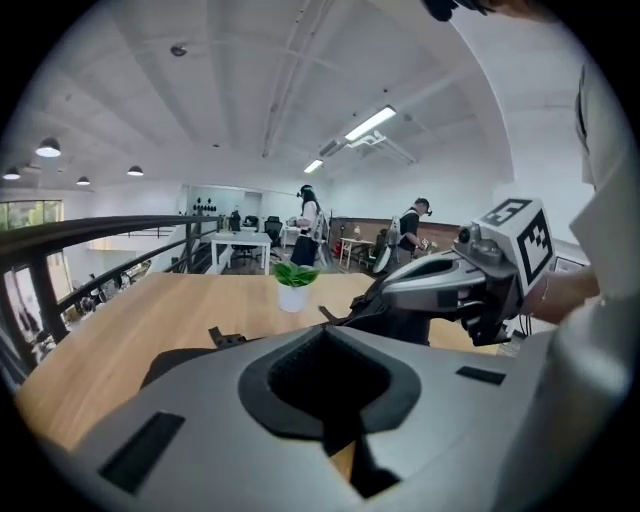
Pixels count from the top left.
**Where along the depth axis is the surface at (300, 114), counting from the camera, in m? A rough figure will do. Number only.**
2.6

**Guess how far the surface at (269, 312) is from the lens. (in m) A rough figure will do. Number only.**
0.4

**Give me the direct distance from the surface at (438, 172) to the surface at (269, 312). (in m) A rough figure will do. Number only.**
3.5

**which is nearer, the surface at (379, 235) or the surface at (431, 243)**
surface at (431, 243)

